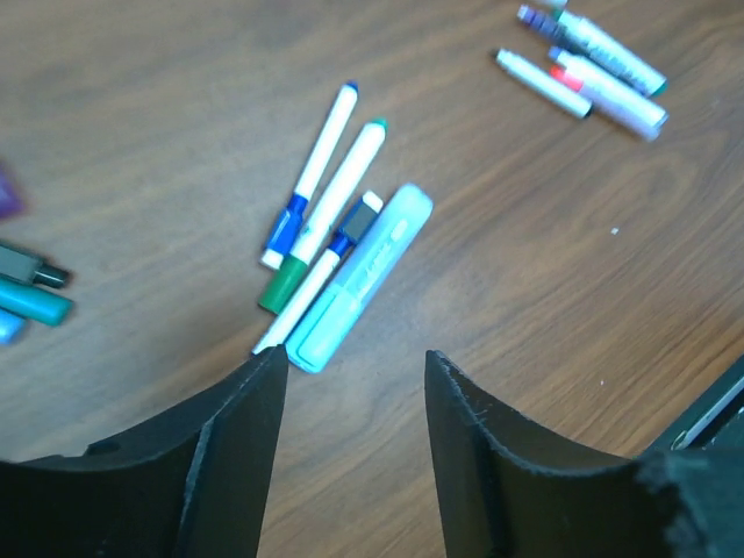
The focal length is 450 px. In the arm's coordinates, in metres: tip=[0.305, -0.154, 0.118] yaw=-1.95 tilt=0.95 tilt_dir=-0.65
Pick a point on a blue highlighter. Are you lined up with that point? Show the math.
Blue highlighter: pixel (329, 320)
Spot straight below the gripper: (301, 340)
Error right in the image ≈ 0.014 m
Error up in the image ≈ 0.010 m
Image right, in the arm's axes = (cos(yaw), sin(yaw)) = (cos(-1.95), sin(-1.95)) = (-0.370, -0.929)
Image up, in the arm's axes = (-sin(yaw), cos(yaw)) = (0.929, -0.370)
Move = error right × image right + error up × image up = 0.014 × (-0.370, -0.929) + 0.010 × (0.929, -0.370) = (0.004, -0.017) m
Target = tip + move = (0.305, -0.154) + (0.004, -0.017) = (0.309, -0.171) m
Distance to move = √(0.004² + (-0.017)²) = 0.017 m
Lined up (within 0.02 m)? 0.017 < 0.02, so yes
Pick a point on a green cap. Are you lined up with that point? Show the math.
Green cap: pixel (291, 273)
Spot straight below the gripper: (301, 340)
Error right in the image ≈ -0.005 m
Error up in the image ≈ 0.034 m
Image right, in the arm's axes = (cos(yaw), sin(yaw)) = (cos(-1.95), sin(-1.95)) = (-0.370, -0.929)
Image up, in the arm's axes = (-sin(yaw), cos(yaw)) = (0.929, -0.370)
Move = error right × image right + error up × image up = -0.005 × (-0.370, -0.929) + 0.034 × (0.929, -0.370) = (0.033, -0.008) m
Target = tip + move = (0.305, -0.154) + (0.033, -0.008) = (0.338, -0.162) m
Distance to move = √(0.033² + (-0.008)²) = 0.034 m
Lined up (within 0.02 m)? 0.034 ≥ 0.02, so no
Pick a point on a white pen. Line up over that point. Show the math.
White pen: pixel (285, 231)
Spot straight below the gripper: (301, 340)
Error right in the image ≈ -0.009 m
Error up in the image ≈ 0.055 m
Image right, in the arm's axes = (cos(yaw), sin(yaw)) = (cos(-1.95), sin(-1.95)) = (-0.370, -0.929)
Image up, in the arm's axes = (-sin(yaw), cos(yaw)) = (0.929, -0.370)
Move = error right × image right + error up × image up = -0.009 × (-0.370, -0.929) + 0.055 × (0.929, -0.370) = (0.054, -0.012) m
Target = tip + move = (0.305, -0.154) + (0.054, -0.012) = (0.359, -0.166) m
Distance to move = √(0.054² + (-0.012)²) = 0.055 m
Already lined up (within 0.02 m)? 0.055 ≥ 0.02, so no
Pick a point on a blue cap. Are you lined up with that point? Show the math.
Blue cap: pixel (12, 324)
Spot straight below the gripper: (301, 340)
Error right in the image ≈ -0.123 m
Error up in the image ≈ 0.009 m
Image right, in the arm's axes = (cos(yaw), sin(yaw)) = (cos(-1.95), sin(-1.95)) = (-0.370, -0.929)
Image up, in the arm's axes = (-sin(yaw), cos(yaw)) = (0.929, -0.370)
Move = error right × image right + error up × image up = -0.123 × (-0.370, -0.929) + 0.009 × (0.929, -0.370) = (0.054, 0.111) m
Target = tip + move = (0.305, -0.154) + (0.054, 0.111) = (0.359, -0.043) m
Distance to move = √(0.054² + 0.111²) = 0.123 m
Lined up (within 0.02 m)? 0.123 ≥ 0.02, so no
